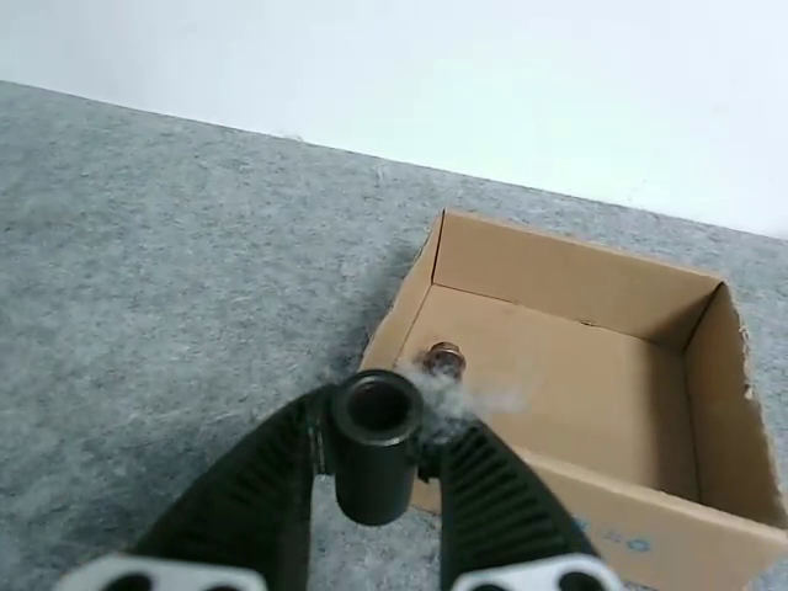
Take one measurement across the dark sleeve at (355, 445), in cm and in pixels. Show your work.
Actual size ≈ 2.2 cm
Opposite edges: (311, 441), (418, 451)
Size in pixels = √((418 - 311)² + (451 - 441)²) = 107 px
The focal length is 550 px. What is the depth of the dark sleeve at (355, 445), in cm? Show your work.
Distance from the camera = focal length × actual size / size in pixels = 550 × 2.2 / 107 = 11.3 cm
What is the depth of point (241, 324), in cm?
29.4
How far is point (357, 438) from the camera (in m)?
0.104
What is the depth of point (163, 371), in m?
0.264
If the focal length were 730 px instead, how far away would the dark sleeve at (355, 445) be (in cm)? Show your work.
Distance from the camera = focal length × actual size / size in pixels = 730 × 2.2 / 107 = 15.0 cm
